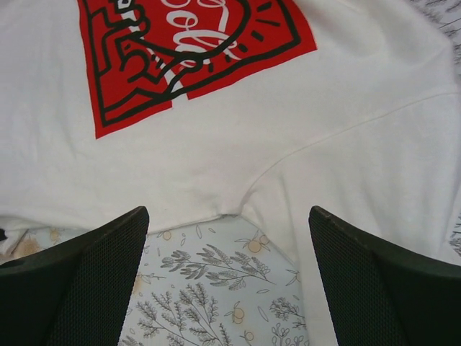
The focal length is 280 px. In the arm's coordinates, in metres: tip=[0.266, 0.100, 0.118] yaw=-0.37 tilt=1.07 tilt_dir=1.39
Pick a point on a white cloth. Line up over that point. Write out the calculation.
White cloth: pixel (348, 127)
Going straight down, the gripper lands at: (270, 217)
Offset right in the picture: about 0.069 m
Offset up in the picture: about 0.075 m
Picture right, in the arm's axes = (cos(yaw), sin(yaw)) = (cos(-0.37), sin(-0.37)) = (0.932, -0.362)
Picture up, in the arm's axes = (-sin(yaw), cos(yaw)) = (0.362, 0.932)
Move = offset right * picture right + offset up * picture up = 0.069 * (0.932, -0.362) + 0.075 * (0.362, 0.932) = (0.091, 0.045) m
New position = tip + move = (0.266, 0.100) + (0.091, 0.045) = (0.357, 0.145) m
Distance to move = sqrt(0.091^2 + 0.045^2) = 0.102 m
Lined up already (within 0.02 m)? 0.102 >= 0.02, so no
